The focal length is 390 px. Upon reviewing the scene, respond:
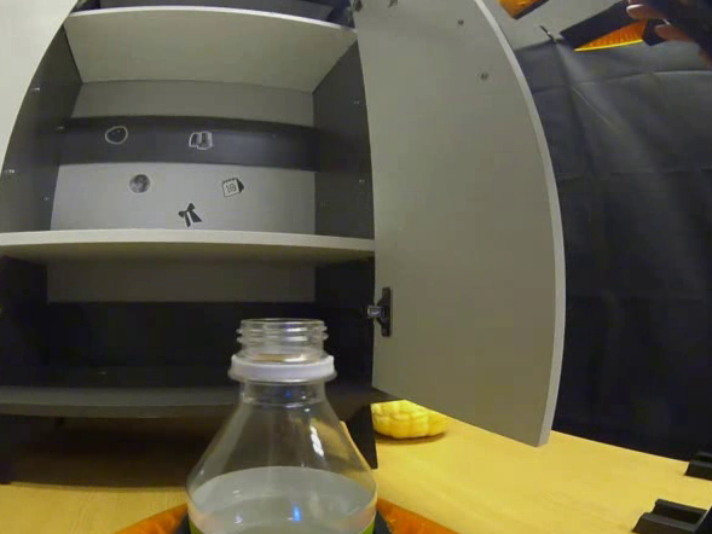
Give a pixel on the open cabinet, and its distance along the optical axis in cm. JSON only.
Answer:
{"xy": [203, 46], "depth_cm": 56.9}

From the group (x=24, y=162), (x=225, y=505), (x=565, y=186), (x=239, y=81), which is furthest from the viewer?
(x=565, y=186)

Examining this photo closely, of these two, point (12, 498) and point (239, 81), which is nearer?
point (12, 498)

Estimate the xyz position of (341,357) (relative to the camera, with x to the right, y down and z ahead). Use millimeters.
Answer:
(-20, 153, 565)

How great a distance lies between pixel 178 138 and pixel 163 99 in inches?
4.50

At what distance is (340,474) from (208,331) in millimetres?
585

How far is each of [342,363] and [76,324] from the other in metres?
0.446

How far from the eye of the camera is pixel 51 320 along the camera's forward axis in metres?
0.486

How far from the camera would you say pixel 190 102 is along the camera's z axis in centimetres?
67.4

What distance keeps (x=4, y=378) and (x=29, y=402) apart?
9.5 cm

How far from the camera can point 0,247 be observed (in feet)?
0.943

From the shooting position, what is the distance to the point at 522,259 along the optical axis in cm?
28.7

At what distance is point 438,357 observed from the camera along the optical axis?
0.367 metres

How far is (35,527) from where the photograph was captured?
0.623 ft

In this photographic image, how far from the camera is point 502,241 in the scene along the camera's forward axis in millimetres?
306

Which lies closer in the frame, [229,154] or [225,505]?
[225,505]

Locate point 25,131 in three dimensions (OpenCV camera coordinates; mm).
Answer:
(-434, -246, 362)

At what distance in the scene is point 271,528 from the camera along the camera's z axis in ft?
0.258
